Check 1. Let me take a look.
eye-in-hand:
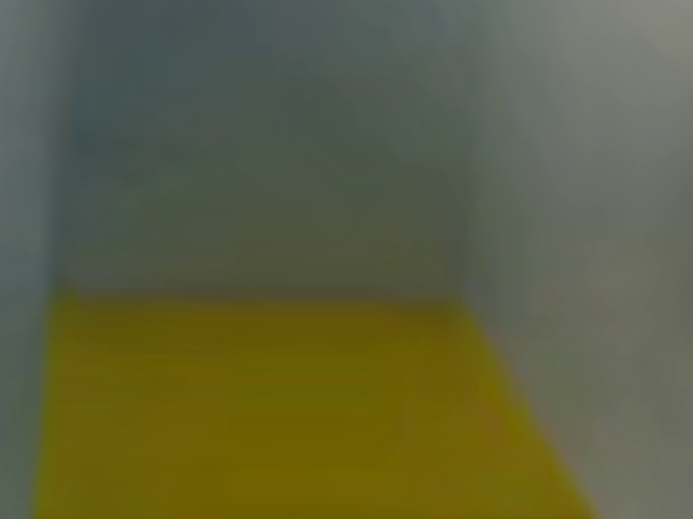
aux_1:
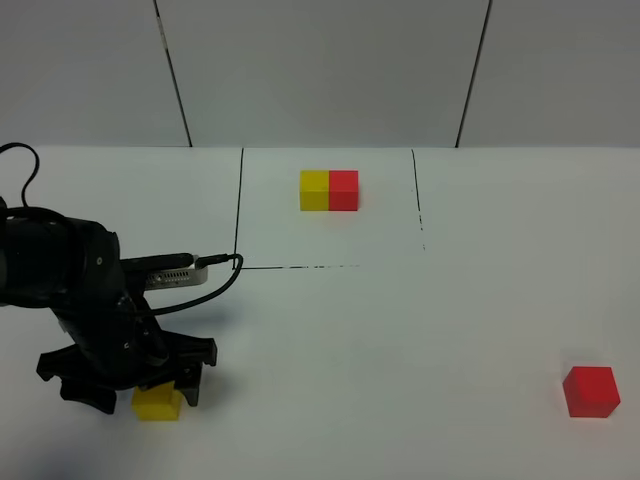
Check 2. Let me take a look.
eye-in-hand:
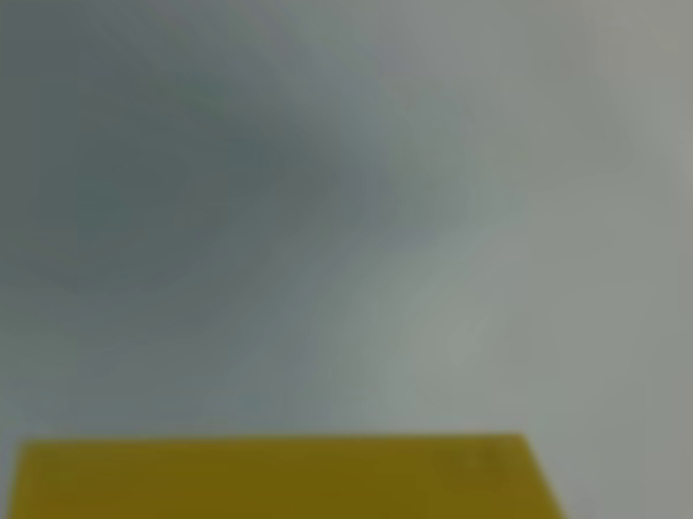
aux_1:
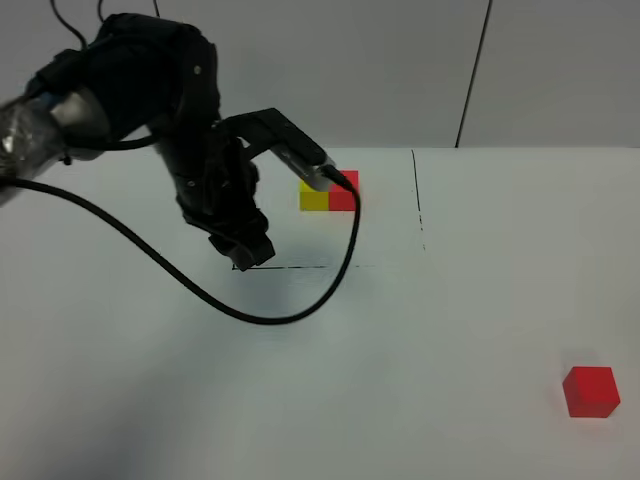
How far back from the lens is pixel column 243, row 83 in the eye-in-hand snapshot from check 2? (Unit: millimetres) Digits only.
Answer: 237
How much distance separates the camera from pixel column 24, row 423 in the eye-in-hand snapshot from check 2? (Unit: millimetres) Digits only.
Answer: 245
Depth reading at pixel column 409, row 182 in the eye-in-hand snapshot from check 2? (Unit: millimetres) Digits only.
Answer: 242
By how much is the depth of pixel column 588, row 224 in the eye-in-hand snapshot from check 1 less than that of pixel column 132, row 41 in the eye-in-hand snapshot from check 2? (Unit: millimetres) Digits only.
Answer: 105
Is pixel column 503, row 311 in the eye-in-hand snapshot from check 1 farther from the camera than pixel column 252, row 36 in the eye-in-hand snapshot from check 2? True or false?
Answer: false
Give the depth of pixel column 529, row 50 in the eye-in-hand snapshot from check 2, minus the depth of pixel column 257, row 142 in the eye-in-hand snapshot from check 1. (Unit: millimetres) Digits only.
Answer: 117
